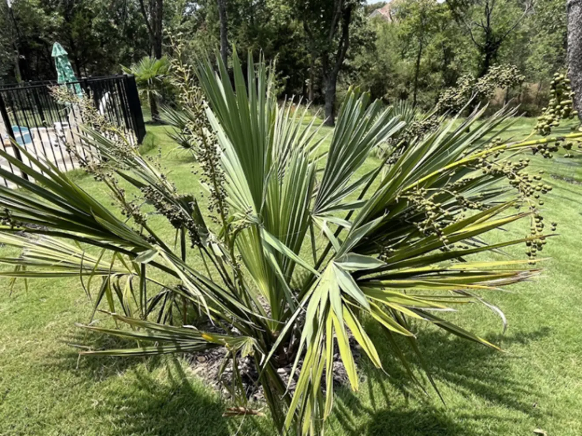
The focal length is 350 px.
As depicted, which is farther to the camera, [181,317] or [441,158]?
[181,317]

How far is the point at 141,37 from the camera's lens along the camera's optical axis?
80.0 ft

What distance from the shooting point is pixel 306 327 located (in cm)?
116

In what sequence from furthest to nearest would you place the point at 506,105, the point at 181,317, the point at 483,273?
1. the point at 181,317
2. the point at 506,105
3. the point at 483,273

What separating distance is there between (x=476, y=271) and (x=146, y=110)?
19.0 metres

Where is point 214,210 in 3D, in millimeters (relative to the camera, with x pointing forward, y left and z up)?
(3693, 808, 82)

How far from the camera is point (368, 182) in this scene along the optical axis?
69.6 inches

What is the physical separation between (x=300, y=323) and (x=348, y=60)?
69.3 ft

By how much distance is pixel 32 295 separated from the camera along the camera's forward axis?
2.82 metres

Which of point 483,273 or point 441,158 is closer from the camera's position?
point 483,273

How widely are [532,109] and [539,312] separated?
23.8 meters

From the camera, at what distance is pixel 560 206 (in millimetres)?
6340

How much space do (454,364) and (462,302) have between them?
1.38 metres

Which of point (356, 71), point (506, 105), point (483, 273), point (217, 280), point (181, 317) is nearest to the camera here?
point (483, 273)

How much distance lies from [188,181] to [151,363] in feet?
13.3

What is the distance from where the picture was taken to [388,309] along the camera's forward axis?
178cm

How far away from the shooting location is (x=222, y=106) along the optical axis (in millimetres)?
1769

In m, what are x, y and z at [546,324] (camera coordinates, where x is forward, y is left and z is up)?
(2.83, -2.08, -0.87)

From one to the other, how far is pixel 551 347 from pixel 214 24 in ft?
77.4

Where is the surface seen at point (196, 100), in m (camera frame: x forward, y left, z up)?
(1.14, 0.31, 0.39)

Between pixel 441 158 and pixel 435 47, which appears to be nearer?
pixel 441 158

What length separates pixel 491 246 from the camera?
3.71ft

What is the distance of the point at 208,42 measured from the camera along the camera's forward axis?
20.9 meters
